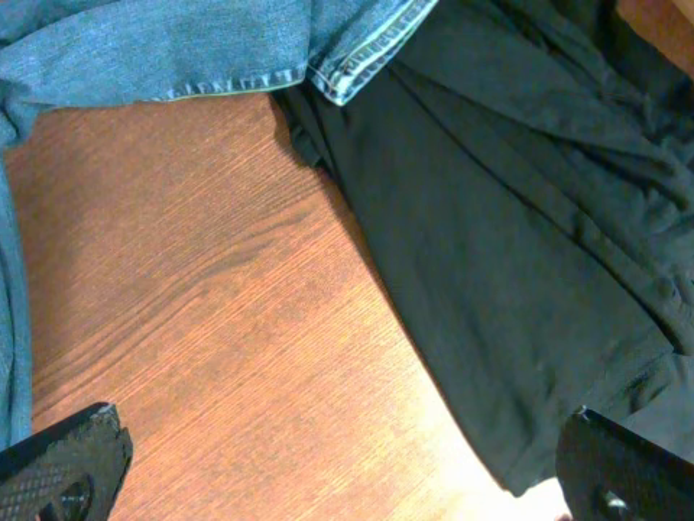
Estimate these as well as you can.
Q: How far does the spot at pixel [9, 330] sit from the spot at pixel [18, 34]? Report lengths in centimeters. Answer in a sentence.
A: The Euclidean distance from the spot at pixel [18, 34] to the spot at pixel [9, 330] measures 20.6 cm.
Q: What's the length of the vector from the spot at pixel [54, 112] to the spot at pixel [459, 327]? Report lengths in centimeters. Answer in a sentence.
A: A string stretched from the spot at pixel [54, 112] to the spot at pixel [459, 327] would measure 36.7 cm.
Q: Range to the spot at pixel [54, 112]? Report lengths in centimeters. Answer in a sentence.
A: The spot at pixel [54, 112] lies at roughly 37.5 cm from the camera.
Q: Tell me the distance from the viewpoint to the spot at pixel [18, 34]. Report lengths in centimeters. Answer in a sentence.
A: From the look of it, the spot at pixel [18, 34] is 31.7 cm from the camera.
